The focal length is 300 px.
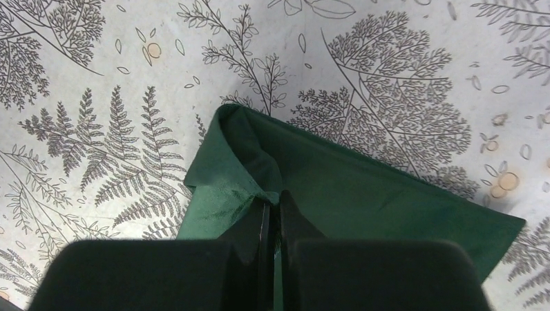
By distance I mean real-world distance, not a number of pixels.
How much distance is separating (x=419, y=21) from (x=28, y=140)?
23.0 centimetres

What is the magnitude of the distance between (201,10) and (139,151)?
0.287ft

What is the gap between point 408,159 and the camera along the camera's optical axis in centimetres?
16.1

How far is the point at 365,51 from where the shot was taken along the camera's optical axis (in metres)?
0.143

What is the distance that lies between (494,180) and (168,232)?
0.198 m

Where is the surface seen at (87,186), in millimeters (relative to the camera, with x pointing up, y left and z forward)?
(-20, 120, 190)

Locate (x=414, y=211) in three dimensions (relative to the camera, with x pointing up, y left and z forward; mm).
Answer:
(-32, -80, 169)

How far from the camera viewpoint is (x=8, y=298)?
238 millimetres

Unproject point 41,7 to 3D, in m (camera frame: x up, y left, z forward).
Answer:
(0.076, 0.120, 0.153)

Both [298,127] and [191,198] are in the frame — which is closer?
[298,127]

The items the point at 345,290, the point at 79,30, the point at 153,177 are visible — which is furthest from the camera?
the point at 153,177

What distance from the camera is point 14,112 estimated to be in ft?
0.580

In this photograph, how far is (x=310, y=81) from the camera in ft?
0.497

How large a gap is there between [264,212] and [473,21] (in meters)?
0.129

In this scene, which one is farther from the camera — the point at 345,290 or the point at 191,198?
the point at 191,198

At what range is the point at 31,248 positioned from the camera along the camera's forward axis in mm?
216

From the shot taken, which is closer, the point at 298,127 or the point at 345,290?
the point at 345,290

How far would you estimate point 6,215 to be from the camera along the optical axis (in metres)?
0.207

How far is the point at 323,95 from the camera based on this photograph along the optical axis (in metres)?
0.154

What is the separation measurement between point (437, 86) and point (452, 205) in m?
0.068

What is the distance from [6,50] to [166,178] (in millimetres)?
109

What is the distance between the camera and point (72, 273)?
0.106 feet

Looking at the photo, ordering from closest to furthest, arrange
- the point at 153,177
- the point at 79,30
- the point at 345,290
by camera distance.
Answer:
1. the point at 345,290
2. the point at 79,30
3. the point at 153,177
